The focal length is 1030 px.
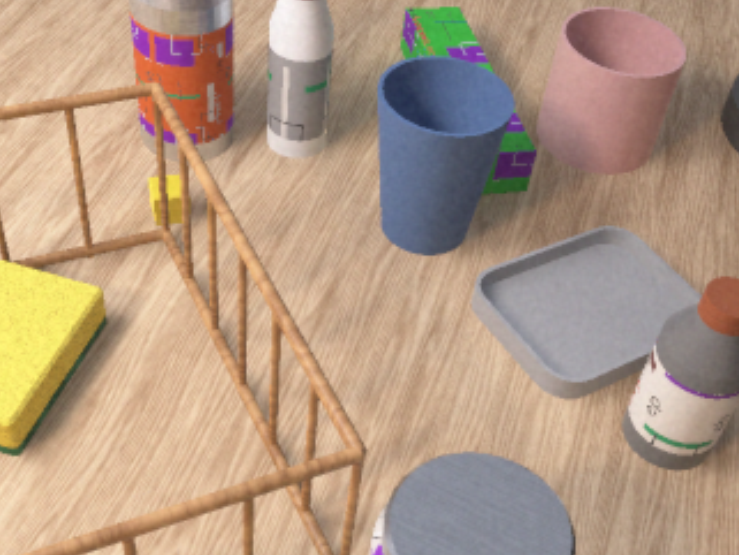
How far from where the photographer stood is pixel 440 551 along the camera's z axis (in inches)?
15.75

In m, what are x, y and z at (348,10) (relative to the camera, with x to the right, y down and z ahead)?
(-0.017, -0.226, 0.899)

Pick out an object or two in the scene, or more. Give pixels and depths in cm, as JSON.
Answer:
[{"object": "bottle", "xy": [183, 31], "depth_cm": 66.1}]

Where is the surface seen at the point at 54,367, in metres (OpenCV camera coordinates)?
(-0.168, 0.048, 0.557)

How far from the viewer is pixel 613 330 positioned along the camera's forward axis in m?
0.65

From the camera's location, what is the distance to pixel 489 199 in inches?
28.94

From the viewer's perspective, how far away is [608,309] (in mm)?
661

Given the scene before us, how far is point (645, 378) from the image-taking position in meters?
0.56

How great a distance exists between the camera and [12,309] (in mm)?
578

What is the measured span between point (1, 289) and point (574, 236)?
359 mm

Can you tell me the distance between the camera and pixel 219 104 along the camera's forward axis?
712 millimetres

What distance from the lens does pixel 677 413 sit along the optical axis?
544mm
